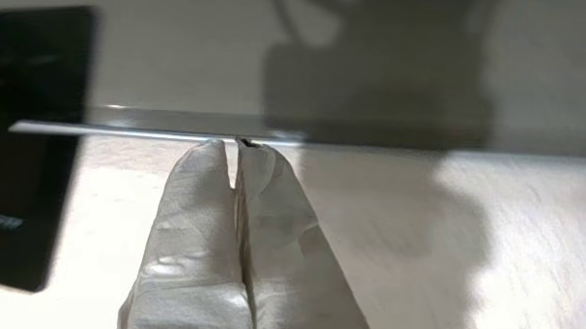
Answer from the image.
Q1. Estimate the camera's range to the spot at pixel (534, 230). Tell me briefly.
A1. I'd estimate 38.0 cm.

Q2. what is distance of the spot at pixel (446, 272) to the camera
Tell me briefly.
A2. It's about 37.6 cm away.

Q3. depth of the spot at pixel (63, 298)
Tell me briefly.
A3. I'd say 38.0 cm.

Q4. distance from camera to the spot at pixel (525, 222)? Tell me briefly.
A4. Roughly 38.1 cm from the viewpoint.

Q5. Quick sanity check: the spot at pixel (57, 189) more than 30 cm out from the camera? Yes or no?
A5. yes

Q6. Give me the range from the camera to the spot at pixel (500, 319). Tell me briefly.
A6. Roughly 36.7 cm from the viewpoint.

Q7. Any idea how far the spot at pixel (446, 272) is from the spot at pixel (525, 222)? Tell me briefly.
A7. Around 5.1 cm.

